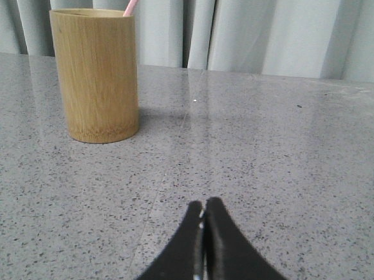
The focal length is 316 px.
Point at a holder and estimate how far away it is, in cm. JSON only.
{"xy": [96, 75], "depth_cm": 30.6}
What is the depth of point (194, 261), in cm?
7.4
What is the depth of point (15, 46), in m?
0.69
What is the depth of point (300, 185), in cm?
29.1
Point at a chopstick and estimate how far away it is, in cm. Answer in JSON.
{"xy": [132, 1], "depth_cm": 31.3}
